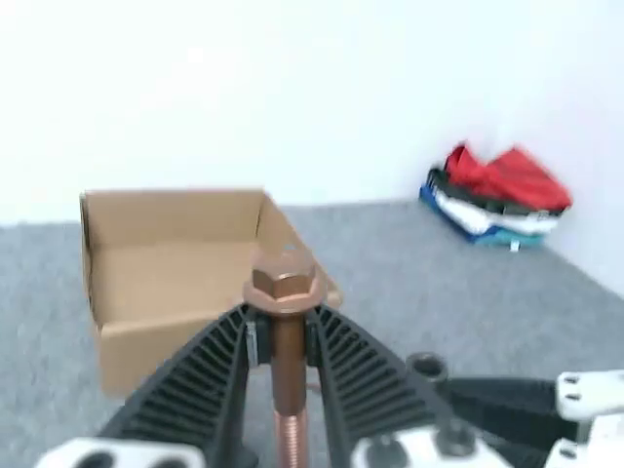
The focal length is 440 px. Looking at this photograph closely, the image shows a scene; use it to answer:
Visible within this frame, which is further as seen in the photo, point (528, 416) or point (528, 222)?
point (528, 222)

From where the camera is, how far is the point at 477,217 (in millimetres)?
668

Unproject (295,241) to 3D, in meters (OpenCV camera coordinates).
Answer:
(-0.015, 0.008, 0.446)

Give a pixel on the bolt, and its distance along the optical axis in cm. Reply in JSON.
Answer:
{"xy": [286, 337], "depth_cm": 12.2}

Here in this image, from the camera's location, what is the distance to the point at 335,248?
565 millimetres

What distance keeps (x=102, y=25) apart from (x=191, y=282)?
256mm

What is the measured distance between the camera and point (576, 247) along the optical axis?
69.9 centimetres

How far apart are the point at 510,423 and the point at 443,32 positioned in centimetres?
57.5

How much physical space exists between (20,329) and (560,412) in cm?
37.2

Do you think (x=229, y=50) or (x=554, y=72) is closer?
(x=229, y=50)

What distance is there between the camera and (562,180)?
70.9cm

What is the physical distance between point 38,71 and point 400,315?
42.5 centimetres

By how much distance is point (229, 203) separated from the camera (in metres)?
0.492

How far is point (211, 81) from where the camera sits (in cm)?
49.2

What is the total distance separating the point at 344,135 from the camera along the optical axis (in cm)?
62.2

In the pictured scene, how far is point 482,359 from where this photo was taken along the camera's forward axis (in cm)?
45.0

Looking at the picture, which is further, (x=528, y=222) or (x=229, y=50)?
(x=528, y=222)

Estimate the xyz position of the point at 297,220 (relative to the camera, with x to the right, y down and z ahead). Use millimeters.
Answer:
(-18, -18, 601)
